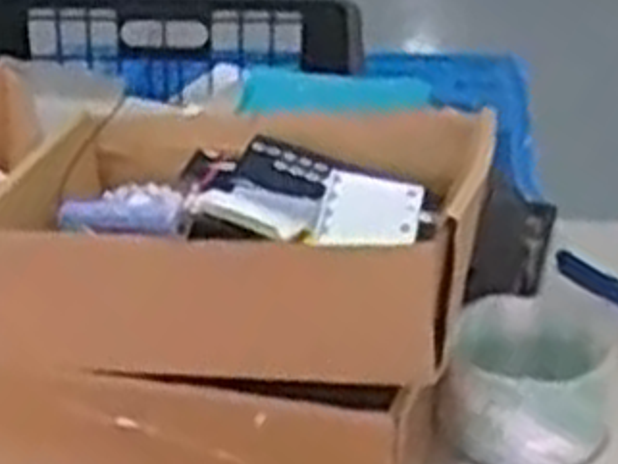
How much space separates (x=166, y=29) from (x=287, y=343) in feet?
2.99

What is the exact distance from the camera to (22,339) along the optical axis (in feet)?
2.15

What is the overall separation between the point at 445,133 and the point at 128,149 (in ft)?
0.54

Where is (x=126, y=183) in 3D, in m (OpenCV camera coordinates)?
(-0.097, -0.026, 0.771)

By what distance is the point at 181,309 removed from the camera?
63.8 centimetres

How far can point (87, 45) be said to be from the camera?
1.50 meters

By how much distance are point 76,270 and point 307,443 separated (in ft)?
0.52

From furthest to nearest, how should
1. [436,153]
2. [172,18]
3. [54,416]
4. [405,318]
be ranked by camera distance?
1. [172,18]
2. [436,153]
3. [54,416]
4. [405,318]

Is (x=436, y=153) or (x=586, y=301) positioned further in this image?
(x=586, y=301)

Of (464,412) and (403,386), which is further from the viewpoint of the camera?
(464,412)

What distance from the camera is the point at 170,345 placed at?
25.51 inches

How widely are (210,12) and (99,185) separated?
0.74 metres

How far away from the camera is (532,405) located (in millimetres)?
697

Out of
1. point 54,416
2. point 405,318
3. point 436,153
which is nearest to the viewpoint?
point 405,318

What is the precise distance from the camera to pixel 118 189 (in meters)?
0.78

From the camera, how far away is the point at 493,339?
0.75m

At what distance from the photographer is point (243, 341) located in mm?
638

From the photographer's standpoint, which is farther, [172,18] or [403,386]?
[172,18]

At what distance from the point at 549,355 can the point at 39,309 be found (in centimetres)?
26.1

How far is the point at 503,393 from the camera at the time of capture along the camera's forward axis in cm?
69.9

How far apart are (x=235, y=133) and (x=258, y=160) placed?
0.05 meters

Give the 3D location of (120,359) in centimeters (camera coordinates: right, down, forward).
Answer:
(-8.5, 5.7, 65.6)

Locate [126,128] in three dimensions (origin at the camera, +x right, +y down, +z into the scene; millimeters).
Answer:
(-95, -54, 759)
